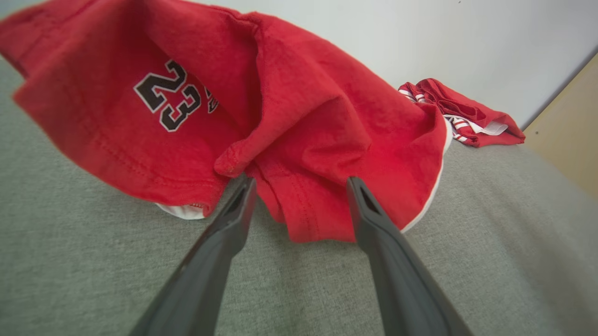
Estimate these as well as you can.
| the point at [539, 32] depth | 694 mm |
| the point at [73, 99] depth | 79 mm |
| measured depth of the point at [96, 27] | 79 mm |
